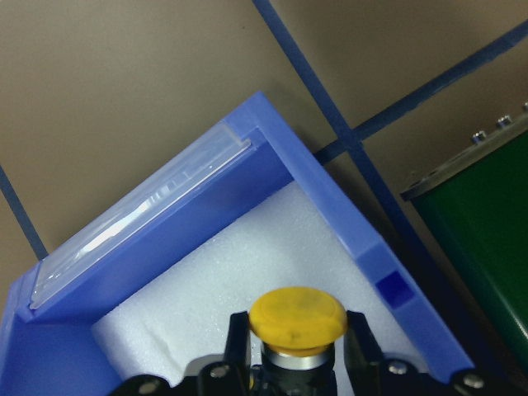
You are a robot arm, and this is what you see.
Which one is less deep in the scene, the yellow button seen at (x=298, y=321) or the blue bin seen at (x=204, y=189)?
The yellow button
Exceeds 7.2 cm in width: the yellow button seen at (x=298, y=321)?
No
